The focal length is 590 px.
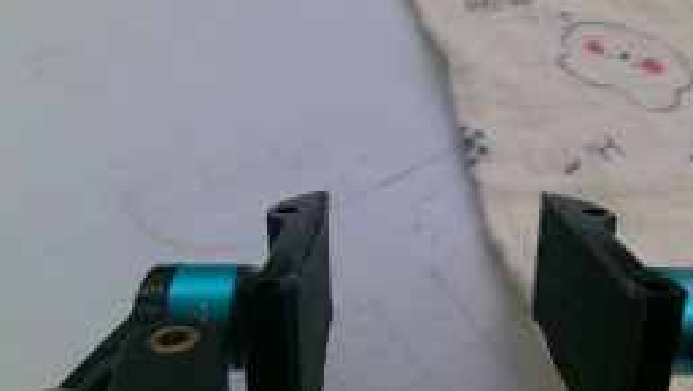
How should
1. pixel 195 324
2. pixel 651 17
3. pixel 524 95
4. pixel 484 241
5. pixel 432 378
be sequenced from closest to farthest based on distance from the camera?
1. pixel 195 324
2. pixel 432 378
3. pixel 484 241
4. pixel 524 95
5. pixel 651 17

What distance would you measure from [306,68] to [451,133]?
0.192 ft

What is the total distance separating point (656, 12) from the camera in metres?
0.265

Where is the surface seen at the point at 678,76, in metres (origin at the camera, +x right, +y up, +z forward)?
(0.137, 0.049, 0.235)

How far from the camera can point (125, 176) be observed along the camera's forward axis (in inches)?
7.00

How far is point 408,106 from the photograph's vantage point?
20.8 cm

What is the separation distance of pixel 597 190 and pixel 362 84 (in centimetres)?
8.9

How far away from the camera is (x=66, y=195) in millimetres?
172

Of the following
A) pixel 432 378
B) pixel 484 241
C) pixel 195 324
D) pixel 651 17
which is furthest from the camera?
pixel 651 17

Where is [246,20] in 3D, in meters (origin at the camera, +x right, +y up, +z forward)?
(-0.038, 0.068, 0.231)

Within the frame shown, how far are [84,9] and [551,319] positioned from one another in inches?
7.98

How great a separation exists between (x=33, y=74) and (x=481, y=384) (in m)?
0.174

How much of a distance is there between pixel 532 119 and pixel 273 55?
0.098 m

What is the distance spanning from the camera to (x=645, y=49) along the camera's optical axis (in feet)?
0.804

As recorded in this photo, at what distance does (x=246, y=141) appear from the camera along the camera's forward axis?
7.52 inches

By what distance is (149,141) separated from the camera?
0.187 metres

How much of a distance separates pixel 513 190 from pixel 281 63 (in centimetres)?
9.5

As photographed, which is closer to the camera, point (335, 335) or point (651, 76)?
point (335, 335)

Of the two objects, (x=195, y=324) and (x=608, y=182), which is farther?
(x=608, y=182)

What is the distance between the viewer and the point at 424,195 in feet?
0.602

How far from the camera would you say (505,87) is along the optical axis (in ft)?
0.724

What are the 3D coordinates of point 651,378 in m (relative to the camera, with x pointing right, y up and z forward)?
(0.039, -0.024, 0.073)
